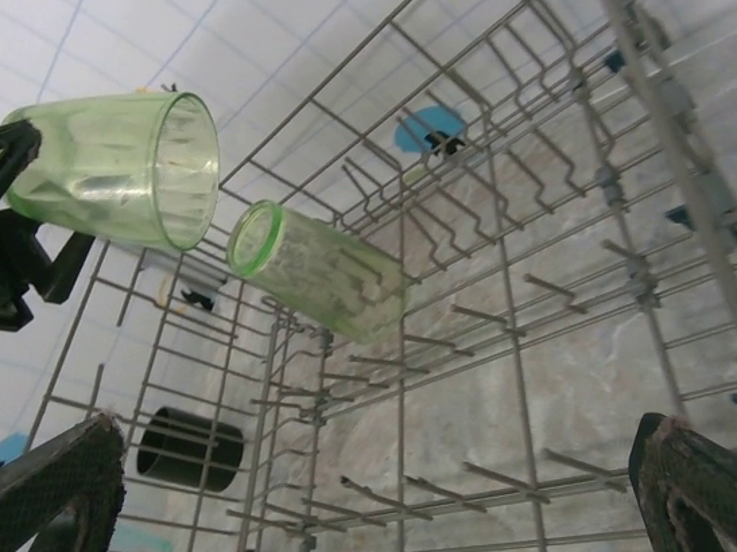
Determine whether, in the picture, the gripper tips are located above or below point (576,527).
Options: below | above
above
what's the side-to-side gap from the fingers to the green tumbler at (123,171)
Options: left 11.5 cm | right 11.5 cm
left 11.5 cm
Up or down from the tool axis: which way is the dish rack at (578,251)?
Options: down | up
down
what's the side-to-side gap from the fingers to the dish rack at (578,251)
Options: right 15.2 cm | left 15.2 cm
right 15.2 cm
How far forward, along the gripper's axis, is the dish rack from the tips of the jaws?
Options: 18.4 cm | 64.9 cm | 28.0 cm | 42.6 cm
28.0 cm
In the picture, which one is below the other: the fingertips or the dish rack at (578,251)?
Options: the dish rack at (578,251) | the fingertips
the fingertips
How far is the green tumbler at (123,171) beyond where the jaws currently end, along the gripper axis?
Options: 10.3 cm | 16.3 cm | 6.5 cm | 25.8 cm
16.3 cm
